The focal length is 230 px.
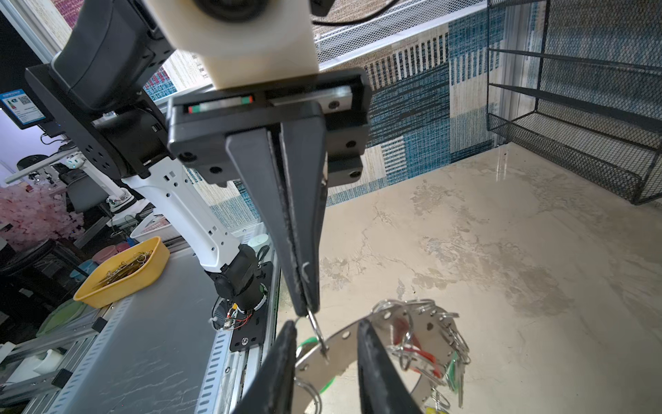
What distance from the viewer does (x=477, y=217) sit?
1.664ft

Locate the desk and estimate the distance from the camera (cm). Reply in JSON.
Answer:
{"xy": [466, 250], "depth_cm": 45.5}

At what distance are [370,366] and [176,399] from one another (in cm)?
53.5

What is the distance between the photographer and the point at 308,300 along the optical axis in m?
0.10

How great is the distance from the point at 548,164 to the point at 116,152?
32.91 inches

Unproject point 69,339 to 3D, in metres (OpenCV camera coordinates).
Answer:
(-0.709, 0.350, 0.638)

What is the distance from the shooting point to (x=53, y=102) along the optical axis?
250 mm

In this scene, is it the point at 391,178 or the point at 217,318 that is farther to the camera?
the point at 391,178

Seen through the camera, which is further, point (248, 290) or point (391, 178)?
point (391, 178)

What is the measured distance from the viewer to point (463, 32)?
1.876 ft

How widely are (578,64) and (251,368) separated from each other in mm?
848

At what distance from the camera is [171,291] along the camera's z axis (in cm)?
65.4

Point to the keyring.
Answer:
(390, 319)

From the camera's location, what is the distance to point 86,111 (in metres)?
0.26

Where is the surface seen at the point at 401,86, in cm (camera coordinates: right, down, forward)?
(19.9, -29.4, 62.4)

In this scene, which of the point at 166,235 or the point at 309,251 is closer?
the point at 309,251

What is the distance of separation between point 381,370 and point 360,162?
11.3 cm

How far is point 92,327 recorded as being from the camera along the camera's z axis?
24.18 inches

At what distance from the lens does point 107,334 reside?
608 millimetres
